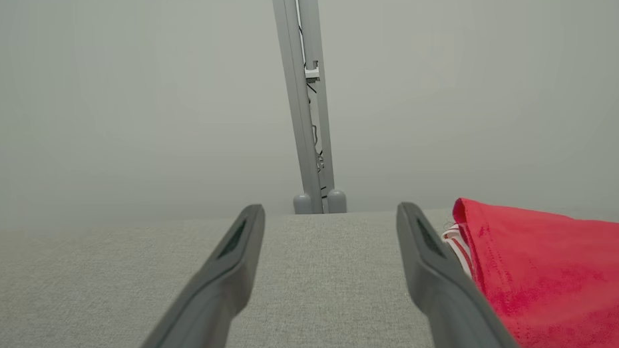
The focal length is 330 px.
The estimated depth of the spot at pixel (110, 85) from the camera is 646 mm.
Measured from the camera, the spot at pixel (559, 66) is 526 mm away.
Of the spot at pixel (56, 144) and the spot at pixel (242, 295), the one with the larger depth is the spot at pixel (56, 144).
Between the spot at pixel (378, 202) and the spot at pixel (490, 94), the one lying at greater depth is the spot at pixel (378, 202).
The camera is separated from the spot at pixel (52, 189) by 774 mm.
The actual distance between the spot at pixel (378, 202) and the spot at pixel (56, 144) is close to 699 mm.
The spot at pixel (52, 189) and the spot at pixel (110, 85) are 323 mm apart.
